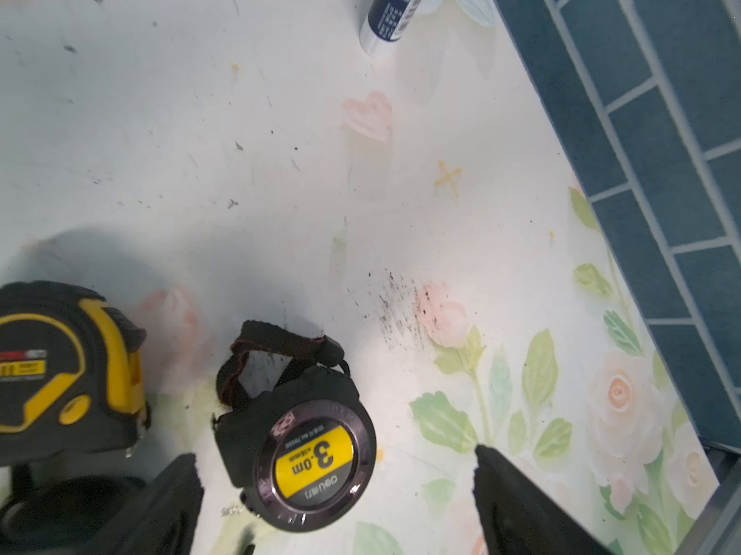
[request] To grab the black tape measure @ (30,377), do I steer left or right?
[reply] left
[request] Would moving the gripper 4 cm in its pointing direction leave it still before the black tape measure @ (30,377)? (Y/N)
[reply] N
